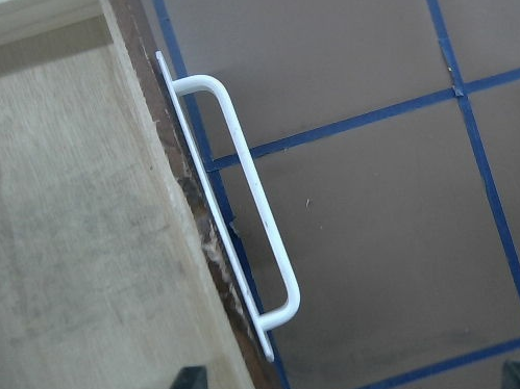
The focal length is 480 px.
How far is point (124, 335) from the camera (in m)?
0.34
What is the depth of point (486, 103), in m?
0.44
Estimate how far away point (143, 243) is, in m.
0.34
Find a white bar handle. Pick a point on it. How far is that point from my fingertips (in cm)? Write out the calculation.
Where the fingertips would meet: pixel (352, 374), depth: about 16.0 cm
White bar handle: pixel (277, 316), depth: about 30.0 cm
Ahead = object depth - fingertip depth = 30.0 - 16.0 = 14.0 cm
Right of the fingertips: about -3.7 cm
Down from the fingertips: about 1.7 cm
Distance = sqrt(ahead^2 + right^2 + down^2) = sqrt(14.0^2 + (-3.7)^2 + 1.7^2) = 14.6 cm
